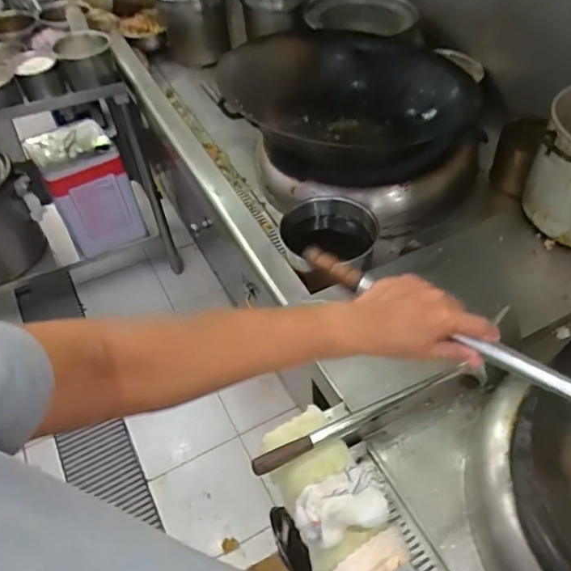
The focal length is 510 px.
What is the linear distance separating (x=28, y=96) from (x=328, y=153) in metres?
0.907

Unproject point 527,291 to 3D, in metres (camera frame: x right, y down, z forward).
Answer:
(0.454, 0.011, 0.908)

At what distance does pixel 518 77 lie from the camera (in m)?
1.763

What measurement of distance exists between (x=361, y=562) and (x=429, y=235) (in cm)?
71.3

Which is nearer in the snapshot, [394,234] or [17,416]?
[17,416]

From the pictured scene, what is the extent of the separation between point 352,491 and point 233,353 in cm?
31.0

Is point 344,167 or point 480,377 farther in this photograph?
point 344,167

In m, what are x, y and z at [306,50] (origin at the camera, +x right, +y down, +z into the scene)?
(0.057, -0.567, 1.263)

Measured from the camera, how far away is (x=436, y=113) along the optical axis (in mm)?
1101

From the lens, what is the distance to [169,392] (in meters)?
0.444

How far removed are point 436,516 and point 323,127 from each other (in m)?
0.902

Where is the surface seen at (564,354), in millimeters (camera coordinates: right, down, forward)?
(388, 96, 665)

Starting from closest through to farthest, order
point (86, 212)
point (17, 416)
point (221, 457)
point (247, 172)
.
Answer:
point (17, 416) < point (247, 172) < point (221, 457) < point (86, 212)

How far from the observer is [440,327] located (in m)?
0.483

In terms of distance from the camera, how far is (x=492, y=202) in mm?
1157

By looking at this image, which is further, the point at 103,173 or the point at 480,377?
the point at 103,173

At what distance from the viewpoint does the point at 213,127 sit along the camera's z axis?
147.3cm

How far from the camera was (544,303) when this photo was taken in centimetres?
89.4

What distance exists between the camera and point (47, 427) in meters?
0.405

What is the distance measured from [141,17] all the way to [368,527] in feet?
5.202

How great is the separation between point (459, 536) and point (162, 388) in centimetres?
51.3

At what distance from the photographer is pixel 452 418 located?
808 mm

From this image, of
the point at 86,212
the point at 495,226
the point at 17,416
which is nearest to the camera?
the point at 17,416
